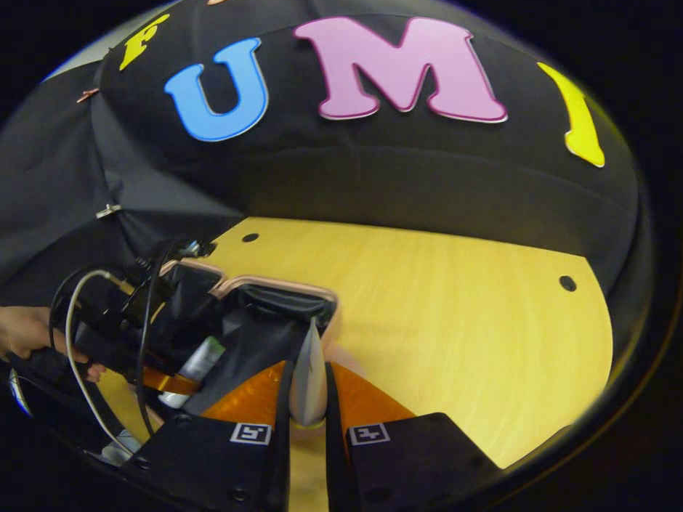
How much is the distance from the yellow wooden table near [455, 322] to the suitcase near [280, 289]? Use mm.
Roughly 294mm.

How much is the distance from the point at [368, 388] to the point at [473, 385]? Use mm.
Roughly 253mm.

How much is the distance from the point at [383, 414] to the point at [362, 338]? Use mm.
Roughly 269mm.

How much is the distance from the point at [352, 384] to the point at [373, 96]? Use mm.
Roughly 474mm.

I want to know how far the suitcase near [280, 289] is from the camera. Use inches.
Roughly 13.8in.

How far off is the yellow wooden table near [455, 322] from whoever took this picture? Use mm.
Roughly 335mm.

